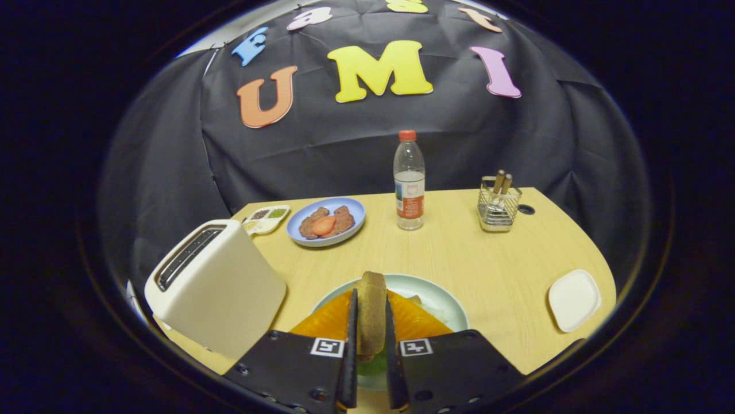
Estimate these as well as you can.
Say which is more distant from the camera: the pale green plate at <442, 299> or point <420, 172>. I think point <420, 172>.
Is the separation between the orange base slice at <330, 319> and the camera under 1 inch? no
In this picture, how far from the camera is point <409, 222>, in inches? It's about 16.1 inches away.
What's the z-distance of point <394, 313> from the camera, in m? Approximately 0.102 metres.
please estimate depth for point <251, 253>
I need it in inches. Maybe 8.3 inches.
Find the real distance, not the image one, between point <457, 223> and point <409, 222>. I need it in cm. approx 12.2 centimetres
